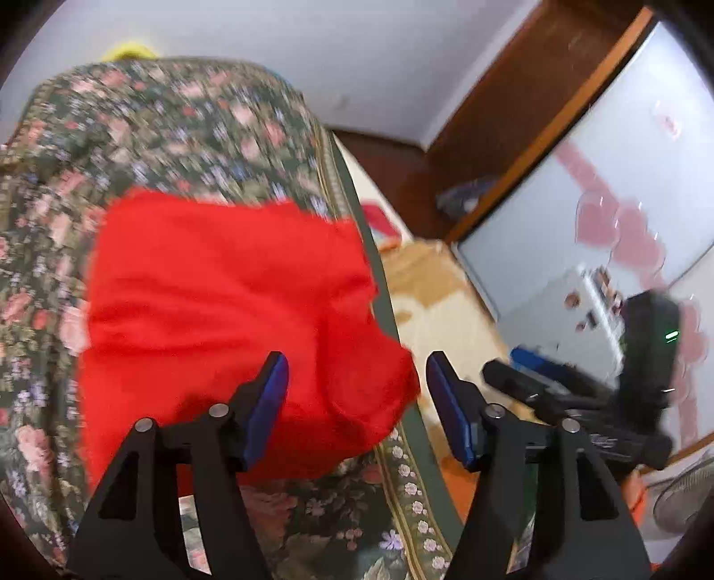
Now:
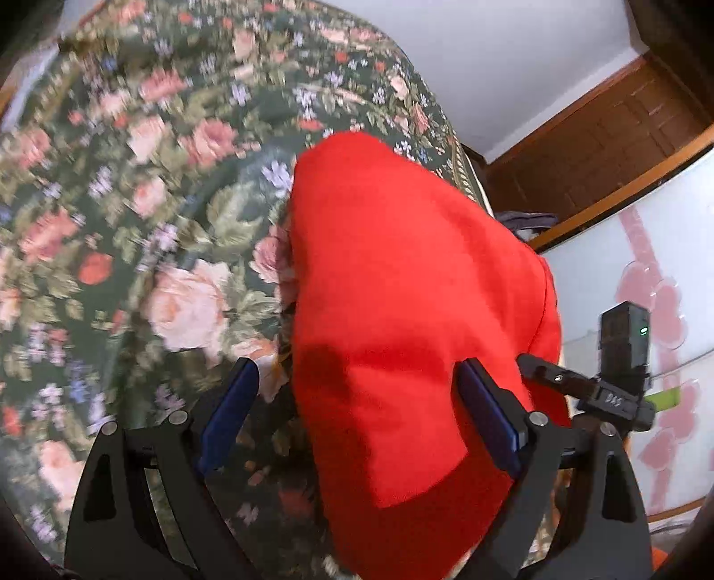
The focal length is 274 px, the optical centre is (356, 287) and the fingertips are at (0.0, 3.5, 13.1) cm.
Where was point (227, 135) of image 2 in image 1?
[100, 214]
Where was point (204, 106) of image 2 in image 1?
[84, 197]
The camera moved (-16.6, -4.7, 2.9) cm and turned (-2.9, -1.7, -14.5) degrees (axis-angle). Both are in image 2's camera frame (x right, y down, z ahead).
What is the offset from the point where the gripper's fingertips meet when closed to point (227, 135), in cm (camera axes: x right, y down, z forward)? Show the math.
Match in image 1: (100, 214)
Lens distortion: too large to triangulate
Depth by eye ~ 18.7 cm
Right of the camera ~ -10.9 cm
Down from the camera ~ -12.9 cm
Offset = (right, down, depth) - fingertips = (-10.9, -12.9, 18.7) - (0.0, 3.5, 13.1) = (-10.9, -16.4, 5.6) cm
If I closed now, would that point be between the fingertips? no
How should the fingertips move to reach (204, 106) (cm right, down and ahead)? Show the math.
Match in image 1: (84, 197)
Lens distortion: too large to triangulate
Depth by eye ~ 17.8 cm
Right of the camera ~ -13.7 cm
Down from the camera ~ -16.3 cm
Offset = (right, down, depth) - fingertips = (-13.7, -16.3, 17.8) - (0.0, 3.5, 13.1) = (-13.7, -19.8, 4.7) cm
If I closed now, would that point be between the fingertips? no
